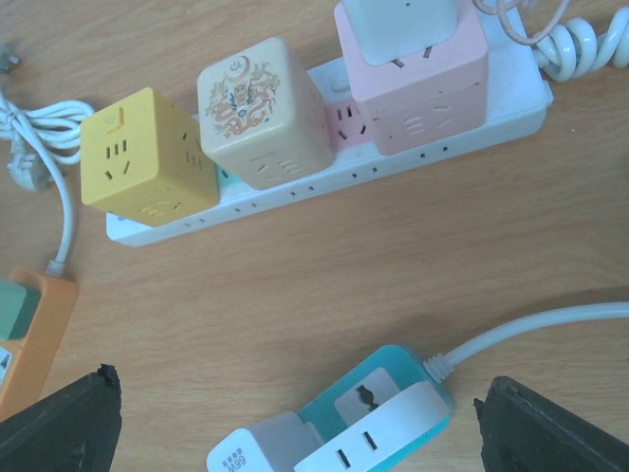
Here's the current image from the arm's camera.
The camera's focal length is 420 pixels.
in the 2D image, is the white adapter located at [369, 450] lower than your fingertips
yes
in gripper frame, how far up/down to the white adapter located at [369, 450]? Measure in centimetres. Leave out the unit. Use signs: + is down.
6.2
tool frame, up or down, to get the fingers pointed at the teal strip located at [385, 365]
down
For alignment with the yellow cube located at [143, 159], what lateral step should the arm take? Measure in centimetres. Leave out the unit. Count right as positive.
-8.7
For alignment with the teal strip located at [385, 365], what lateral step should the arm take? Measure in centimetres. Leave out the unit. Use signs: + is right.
4.4
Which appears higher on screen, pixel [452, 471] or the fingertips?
the fingertips
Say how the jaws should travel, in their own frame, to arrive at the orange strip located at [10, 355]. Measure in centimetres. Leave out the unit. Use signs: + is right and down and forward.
-22.8, 14.2, 18.1
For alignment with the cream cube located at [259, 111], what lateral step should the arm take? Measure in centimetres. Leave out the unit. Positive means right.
-2.1
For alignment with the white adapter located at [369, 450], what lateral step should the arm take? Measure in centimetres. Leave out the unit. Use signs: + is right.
2.6
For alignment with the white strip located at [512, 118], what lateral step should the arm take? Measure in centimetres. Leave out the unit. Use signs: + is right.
11.2
